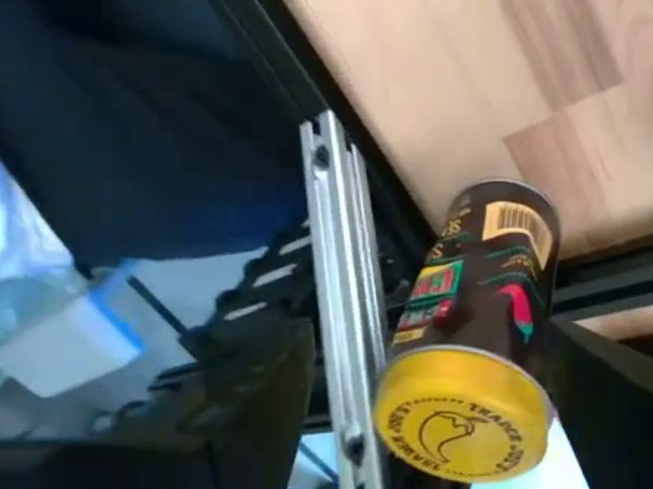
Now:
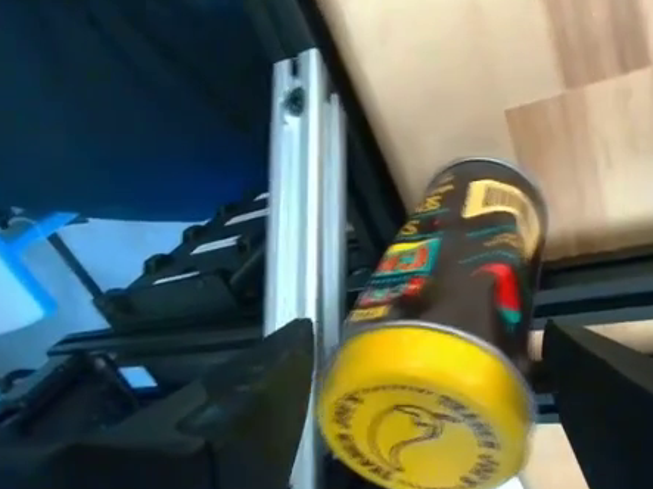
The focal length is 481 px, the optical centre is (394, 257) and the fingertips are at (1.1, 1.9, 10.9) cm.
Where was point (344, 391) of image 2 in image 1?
[394, 403]
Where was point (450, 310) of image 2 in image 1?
[474, 330]
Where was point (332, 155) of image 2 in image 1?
[358, 196]
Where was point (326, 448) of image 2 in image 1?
[387, 449]
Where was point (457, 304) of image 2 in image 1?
[480, 324]
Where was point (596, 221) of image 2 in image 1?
[602, 219]
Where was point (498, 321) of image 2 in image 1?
[515, 337]
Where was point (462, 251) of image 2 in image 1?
[482, 272]
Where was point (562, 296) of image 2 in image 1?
[577, 292]
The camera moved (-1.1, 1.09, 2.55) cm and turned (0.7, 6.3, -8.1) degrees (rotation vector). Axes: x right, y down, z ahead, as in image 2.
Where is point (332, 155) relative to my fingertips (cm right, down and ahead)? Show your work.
Same point in image 1: (358, 196)
Lens distortion: small
Without the rotation = (358, 196) rotated by (-0.7, -6.3, 8.1) degrees = (313, 193)
Parallax in y = 193 - 155 = 38 px
Pixels from centre = 193 - 257 = -64 px
Depth = (focal length × move down - pixels from centre × move ahead) / parallax = (481 × 1.09 - (-64) × 2.55) / 38 = (524.29 - (-163.2)) / 38 = 687.49 / 38 = 18.1 cm
Right of the camera = (x - centre x) × depth / focal length = (332 - 394) × 18.1 / 481 = -2.3 cm
Down from the camera = (y - centre y) × depth / focal length = (155 - 257) × 18.1 / 481 = -3.8 cm
Offset = (right, down, depth) - fingertips = (-2.3, -3.8, 18.1) - (1.1, 1.9, 10.9) = (-3.4, -5.7, 7.2) cm
Is that point where the fingertips would close? no
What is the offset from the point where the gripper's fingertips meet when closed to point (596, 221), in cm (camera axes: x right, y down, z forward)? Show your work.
Same point in image 1: (602, 219)
Lens distortion: small
Without the rotation = (602, 219) rotated by (-0.7, -6.3, 8.1) degrees = (545, 251)
Parallax in x = 545 - 596 = -51 px
Pixels from centre = 545 - 394 = 151 px
Depth = (focal length × move right - pixels from centre × move ahead) / parallax = (481 × (-1.1) - 151 × 2.55) / (-51) = (-529.1 - 385.05) / (-51) = -914.15 / (-51) = 17.9 cm
Right of the camera = (x - centre x) × depth / focal length = (596 - 394) × 17.9 / 481 = 7.5 cm
Down from the camera = (y - centre y) × depth / focal length = (221 - 257) × 17.9 / 481 = -1.3 cm
Offset = (right, down, depth) - fingertips = (7.5, -1.3, 17.9) - (1.1, 1.9, 10.9) = (6.4, -3.2, 7.0) cm
Is that point where the fingertips would close? no
